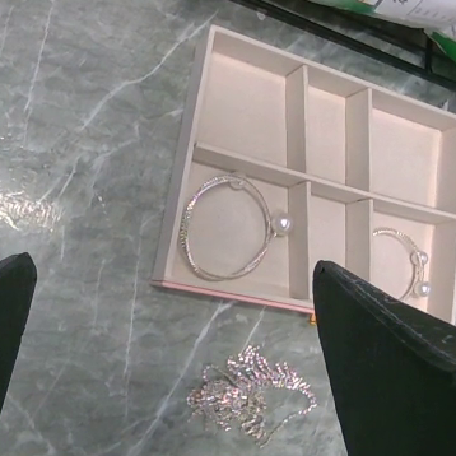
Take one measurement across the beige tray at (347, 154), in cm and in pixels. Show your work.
Actual size ≈ 16.9 cm
Edges: (301, 311), (343, 74)
Size in pixels = √((343 - 301)² + (311 - 74)²) = 241 px
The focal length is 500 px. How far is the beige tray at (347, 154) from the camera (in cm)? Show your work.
Depth = focal length · actual size / size in pixels = 500 · 16.9 / 241 = 35.1 cm
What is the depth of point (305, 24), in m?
0.372
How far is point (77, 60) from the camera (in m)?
0.313
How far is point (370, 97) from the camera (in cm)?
35.7
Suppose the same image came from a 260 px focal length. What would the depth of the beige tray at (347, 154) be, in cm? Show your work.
Depth = focal length · actual size / size in pixels = 260 · 16.9 / 241 = 18.2 cm
